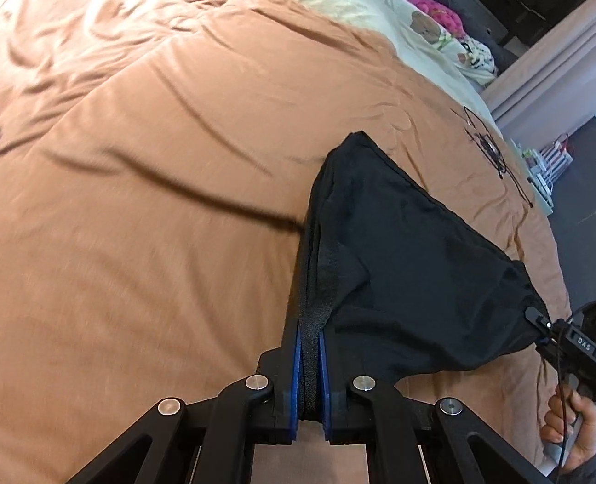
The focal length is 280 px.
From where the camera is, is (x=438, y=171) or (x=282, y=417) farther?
(x=438, y=171)

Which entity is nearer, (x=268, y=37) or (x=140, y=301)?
(x=140, y=301)

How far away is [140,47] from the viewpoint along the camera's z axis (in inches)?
10.16

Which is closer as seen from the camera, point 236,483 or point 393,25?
point 236,483

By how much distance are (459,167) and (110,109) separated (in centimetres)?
58.1

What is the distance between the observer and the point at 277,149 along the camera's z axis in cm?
28.3

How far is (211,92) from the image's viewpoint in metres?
0.280

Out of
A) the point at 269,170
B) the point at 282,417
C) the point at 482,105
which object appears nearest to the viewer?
the point at 282,417

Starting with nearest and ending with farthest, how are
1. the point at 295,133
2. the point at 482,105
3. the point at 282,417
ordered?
the point at 282,417 → the point at 295,133 → the point at 482,105

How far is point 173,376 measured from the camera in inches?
5.80

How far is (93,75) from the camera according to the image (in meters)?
0.206

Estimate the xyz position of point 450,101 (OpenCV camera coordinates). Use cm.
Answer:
(45.5, -43.0, 69.2)

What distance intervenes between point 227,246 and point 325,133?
211mm

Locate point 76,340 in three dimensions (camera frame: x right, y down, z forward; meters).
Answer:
(-0.135, 0.058, 0.125)

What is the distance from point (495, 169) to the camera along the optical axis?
0.616m

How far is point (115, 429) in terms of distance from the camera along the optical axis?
4.43 inches

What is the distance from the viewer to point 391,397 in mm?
66

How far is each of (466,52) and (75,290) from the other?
5.964 ft

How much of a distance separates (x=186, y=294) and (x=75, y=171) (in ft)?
0.447

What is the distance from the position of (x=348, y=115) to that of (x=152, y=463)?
42.9 centimetres

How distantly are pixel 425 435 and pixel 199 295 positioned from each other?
16.2cm

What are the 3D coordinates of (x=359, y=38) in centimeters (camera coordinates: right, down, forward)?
(15.6, -53.7, 59.4)

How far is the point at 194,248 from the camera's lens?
196 mm
